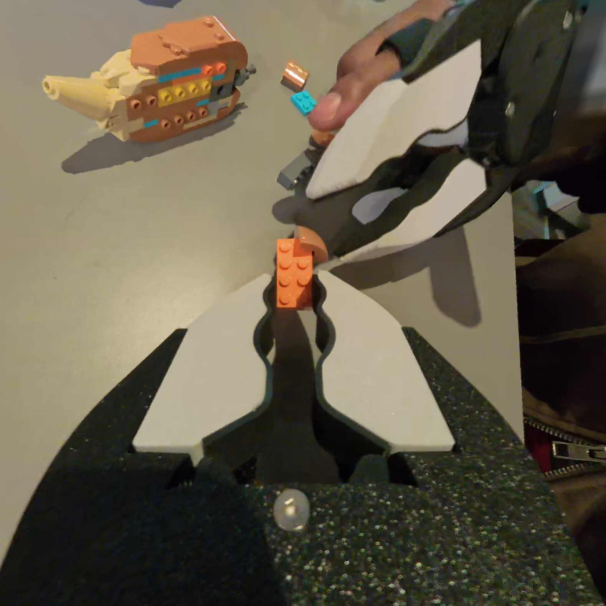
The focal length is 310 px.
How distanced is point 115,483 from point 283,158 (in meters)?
0.195

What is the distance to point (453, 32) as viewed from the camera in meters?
0.121

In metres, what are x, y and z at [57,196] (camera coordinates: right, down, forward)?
(-0.113, -0.049, 0.138)

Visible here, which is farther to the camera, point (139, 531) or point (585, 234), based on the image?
point (585, 234)

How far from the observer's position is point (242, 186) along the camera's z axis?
182mm

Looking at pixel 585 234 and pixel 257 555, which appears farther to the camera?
pixel 585 234

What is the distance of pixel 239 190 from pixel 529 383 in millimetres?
251

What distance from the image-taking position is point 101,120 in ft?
0.440

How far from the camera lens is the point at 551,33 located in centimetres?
14.0

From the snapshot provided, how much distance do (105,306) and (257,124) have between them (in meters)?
0.149

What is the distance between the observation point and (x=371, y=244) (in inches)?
6.01

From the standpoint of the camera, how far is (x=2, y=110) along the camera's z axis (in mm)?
139

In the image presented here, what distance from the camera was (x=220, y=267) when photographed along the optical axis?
16.0 cm

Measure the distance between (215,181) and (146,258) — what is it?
0.203 feet

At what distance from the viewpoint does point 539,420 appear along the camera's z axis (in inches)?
8.65

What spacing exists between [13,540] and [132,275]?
0.110m

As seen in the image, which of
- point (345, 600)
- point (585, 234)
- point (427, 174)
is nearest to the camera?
point (345, 600)

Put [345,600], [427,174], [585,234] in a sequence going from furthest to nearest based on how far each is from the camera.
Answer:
[585,234] > [427,174] > [345,600]

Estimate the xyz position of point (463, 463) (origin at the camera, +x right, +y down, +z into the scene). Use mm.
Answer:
(31, 31, 62)

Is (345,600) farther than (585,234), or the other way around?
(585,234)

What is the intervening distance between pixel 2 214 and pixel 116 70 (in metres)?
0.078

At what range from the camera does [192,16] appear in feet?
0.686

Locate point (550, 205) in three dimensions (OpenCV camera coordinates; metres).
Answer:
(1.472, -0.587, 1.884)
